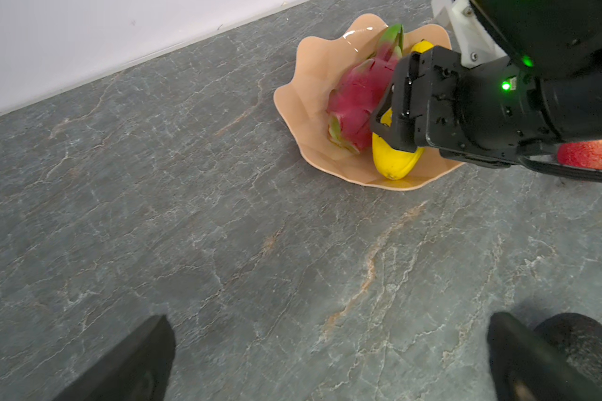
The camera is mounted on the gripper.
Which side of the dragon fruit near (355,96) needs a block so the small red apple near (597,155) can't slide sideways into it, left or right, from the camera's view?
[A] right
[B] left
A
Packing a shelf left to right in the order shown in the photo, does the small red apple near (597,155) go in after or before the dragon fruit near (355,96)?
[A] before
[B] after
B
